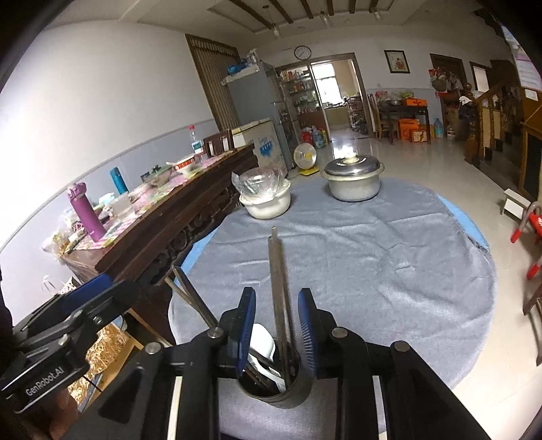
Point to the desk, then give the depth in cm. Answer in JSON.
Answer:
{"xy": [372, 257], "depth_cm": 42.3}

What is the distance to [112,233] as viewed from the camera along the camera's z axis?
19.74 inches

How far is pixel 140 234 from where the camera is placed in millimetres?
484

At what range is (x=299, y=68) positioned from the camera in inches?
135.85

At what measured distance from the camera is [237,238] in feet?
2.124

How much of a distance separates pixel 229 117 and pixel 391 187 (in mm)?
2795

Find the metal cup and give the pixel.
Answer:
(282, 389)

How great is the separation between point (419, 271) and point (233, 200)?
0.792m

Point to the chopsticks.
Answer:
(279,297)

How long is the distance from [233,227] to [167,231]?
23.2 centimetres

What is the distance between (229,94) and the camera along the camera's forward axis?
103.08 inches

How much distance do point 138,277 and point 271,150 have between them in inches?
90.42

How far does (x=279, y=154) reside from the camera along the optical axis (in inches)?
105.80

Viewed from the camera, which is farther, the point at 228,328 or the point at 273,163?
the point at 273,163

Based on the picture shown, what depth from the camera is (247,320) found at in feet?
0.308

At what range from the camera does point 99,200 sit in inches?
39.94

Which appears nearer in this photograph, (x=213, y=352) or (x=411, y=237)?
(x=213, y=352)

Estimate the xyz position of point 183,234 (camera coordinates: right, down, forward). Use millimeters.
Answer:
(-304, -15, 647)

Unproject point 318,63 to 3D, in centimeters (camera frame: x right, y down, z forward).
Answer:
(96.8, -383.8, 325.8)

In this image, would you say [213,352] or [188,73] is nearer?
[213,352]
